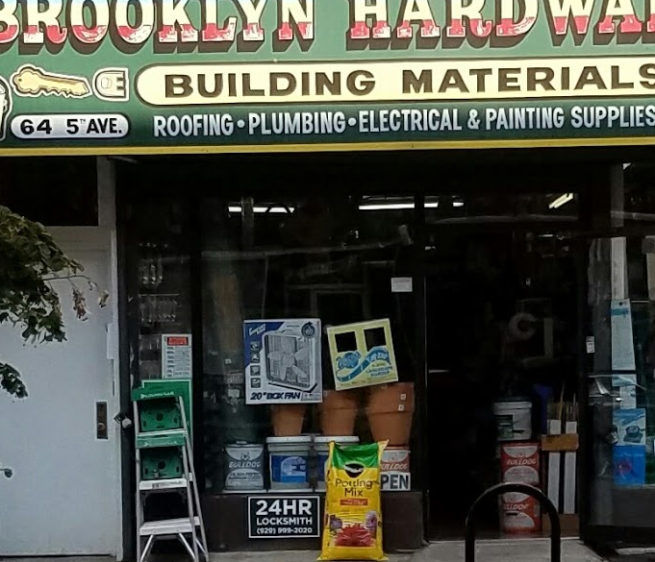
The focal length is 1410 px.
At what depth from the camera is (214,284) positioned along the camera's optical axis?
10.7 metres

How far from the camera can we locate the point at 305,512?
416 inches

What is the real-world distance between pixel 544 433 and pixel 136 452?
3078 millimetres

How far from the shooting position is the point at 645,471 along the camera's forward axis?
1043 centimetres

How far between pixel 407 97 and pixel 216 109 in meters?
1.29

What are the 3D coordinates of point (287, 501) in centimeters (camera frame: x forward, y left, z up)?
(1058, 29, -164)

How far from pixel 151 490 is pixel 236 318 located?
4.73ft

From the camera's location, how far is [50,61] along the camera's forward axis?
31.9 feet

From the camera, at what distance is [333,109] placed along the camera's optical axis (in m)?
9.60

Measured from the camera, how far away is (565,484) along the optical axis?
425 inches

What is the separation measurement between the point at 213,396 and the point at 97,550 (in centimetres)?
140

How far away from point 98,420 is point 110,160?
1.87m

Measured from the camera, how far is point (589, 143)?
9451 millimetres

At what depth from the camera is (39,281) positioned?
791 cm

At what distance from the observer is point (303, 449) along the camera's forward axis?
35.1ft

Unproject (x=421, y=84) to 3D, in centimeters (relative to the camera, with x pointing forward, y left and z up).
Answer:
(954, -64, 133)

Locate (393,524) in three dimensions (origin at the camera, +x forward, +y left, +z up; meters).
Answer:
(10.50, -0.50, -1.81)

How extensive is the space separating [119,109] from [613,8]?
11.2ft
